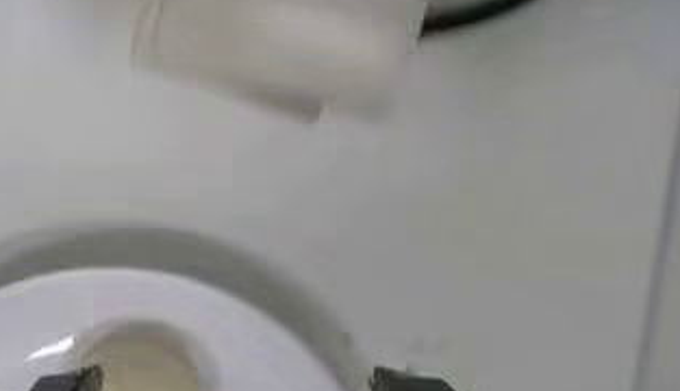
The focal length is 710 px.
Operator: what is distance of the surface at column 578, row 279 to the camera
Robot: about 48.1 cm
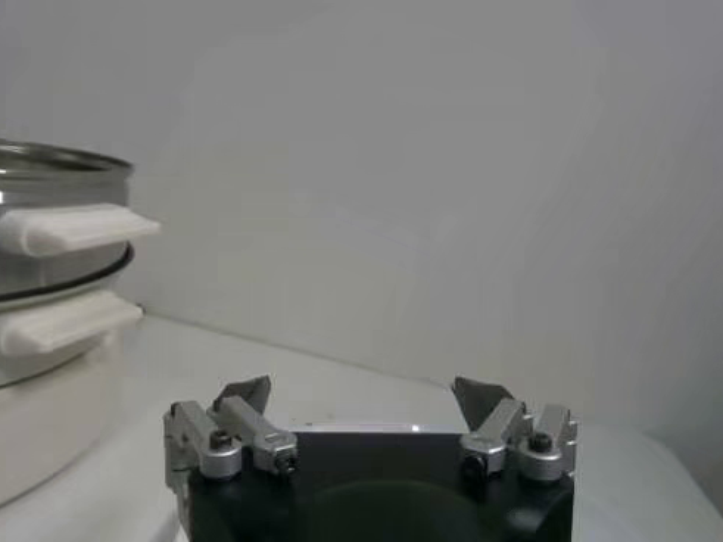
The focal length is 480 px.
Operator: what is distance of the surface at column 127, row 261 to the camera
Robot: about 36.8 cm
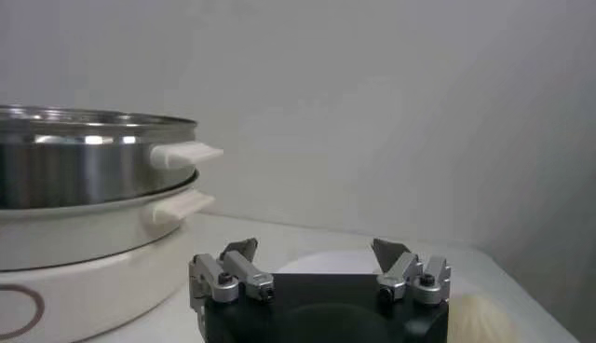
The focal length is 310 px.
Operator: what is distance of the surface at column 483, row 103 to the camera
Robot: about 57.2 cm
